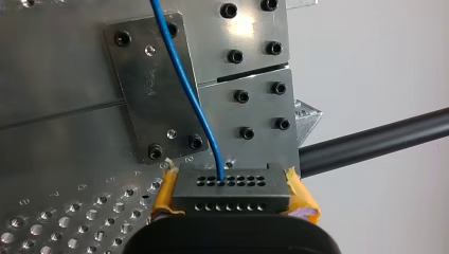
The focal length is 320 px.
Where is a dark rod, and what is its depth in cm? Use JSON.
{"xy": [370, 140], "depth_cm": 32.5}
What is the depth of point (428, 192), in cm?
36.4
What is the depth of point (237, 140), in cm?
25.1
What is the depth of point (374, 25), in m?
0.293
